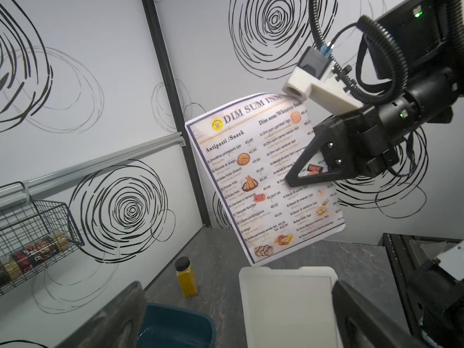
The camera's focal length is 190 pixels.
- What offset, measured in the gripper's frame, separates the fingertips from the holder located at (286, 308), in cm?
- right 8.8 centimeters / down 26.9 centimeters / forward 14.9 centimeters
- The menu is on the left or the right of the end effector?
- right
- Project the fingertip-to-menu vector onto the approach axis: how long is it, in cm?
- roughly 15.8 centimeters
